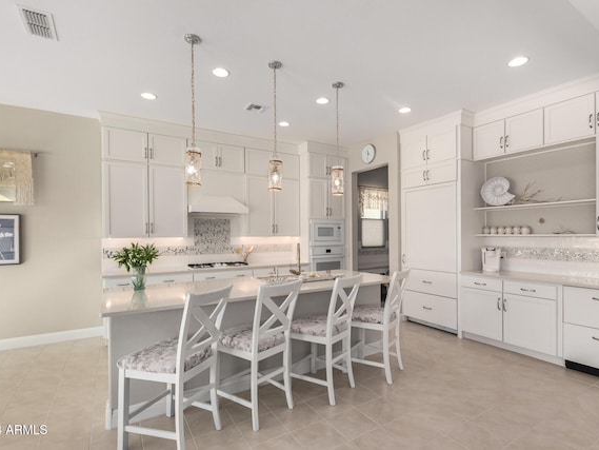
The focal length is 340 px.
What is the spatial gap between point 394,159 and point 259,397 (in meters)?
3.72

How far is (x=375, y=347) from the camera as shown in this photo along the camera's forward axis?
366cm

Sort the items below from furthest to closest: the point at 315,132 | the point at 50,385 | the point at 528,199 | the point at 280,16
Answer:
the point at 315,132 → the point at 528,199 → the point at 50,385 → the point at 280,16

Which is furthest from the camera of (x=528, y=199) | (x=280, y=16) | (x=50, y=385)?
(x=528, y=199)

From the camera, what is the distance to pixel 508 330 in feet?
11.9

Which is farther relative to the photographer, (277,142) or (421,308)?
(277,142)

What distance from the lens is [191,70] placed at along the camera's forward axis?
3106 mm

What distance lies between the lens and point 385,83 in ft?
11.1

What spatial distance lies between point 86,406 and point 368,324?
233 centimetres

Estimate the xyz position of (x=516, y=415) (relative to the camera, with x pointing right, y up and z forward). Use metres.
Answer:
(1.56, -1.37, 2.41)

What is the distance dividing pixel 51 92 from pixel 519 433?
5093mm

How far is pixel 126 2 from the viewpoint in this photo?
2.21 meters

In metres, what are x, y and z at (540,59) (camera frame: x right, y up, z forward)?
(2.08, 1.43, 2.88)

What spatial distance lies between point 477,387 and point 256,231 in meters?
3.54

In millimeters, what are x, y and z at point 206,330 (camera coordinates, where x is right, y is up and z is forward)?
(-591, -673, 2204)

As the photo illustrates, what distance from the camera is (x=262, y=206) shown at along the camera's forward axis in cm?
542

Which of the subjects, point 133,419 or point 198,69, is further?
point 198,69

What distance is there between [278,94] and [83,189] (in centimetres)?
281

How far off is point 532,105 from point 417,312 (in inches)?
113

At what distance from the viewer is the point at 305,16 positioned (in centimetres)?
233

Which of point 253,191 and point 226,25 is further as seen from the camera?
point 253,191

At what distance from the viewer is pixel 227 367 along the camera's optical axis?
2.77m

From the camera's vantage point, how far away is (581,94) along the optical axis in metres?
3.28
